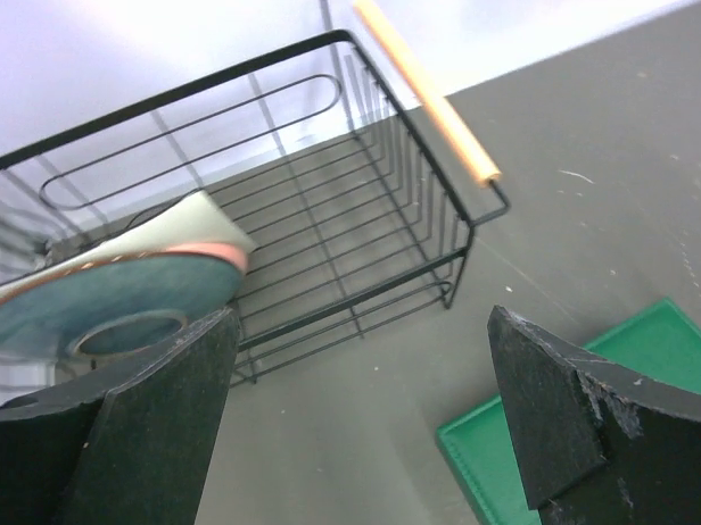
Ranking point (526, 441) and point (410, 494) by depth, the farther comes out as point (410, 494).
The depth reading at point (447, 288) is four hundred ninety-five millimetres.
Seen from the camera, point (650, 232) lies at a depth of four hundred ninety-one millimetres.
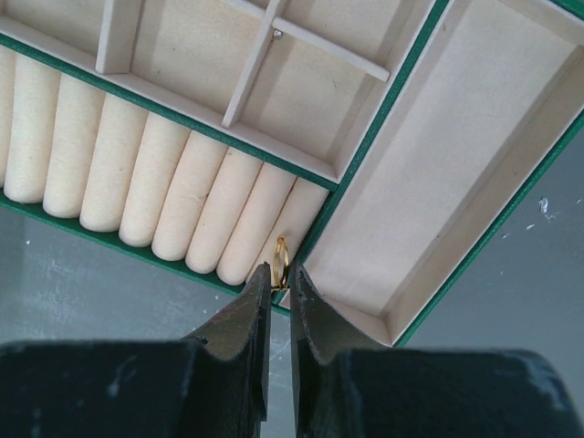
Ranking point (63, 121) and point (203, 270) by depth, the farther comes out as point (203, 270).
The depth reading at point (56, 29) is one hundred thirty-five millimetres.
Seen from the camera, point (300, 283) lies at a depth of one hundred eighteen millimetres.
